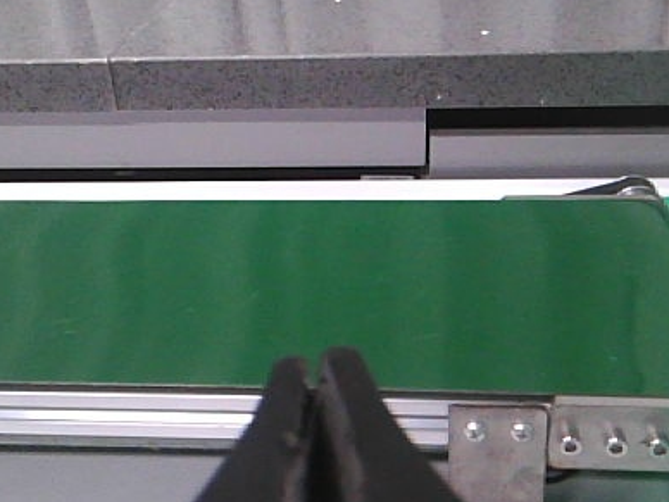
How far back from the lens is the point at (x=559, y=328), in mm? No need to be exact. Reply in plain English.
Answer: I'd say 332 millimeters.
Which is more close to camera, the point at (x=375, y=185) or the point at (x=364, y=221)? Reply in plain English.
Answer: It's the point at (x=364, y=221).
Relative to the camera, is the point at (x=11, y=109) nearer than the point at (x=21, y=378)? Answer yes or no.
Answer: No.
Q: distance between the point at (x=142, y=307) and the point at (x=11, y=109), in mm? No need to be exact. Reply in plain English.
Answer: About 318 millimeters, straight-line.
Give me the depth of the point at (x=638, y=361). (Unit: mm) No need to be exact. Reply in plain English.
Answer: It's roughly 313 millimeters from the lens.
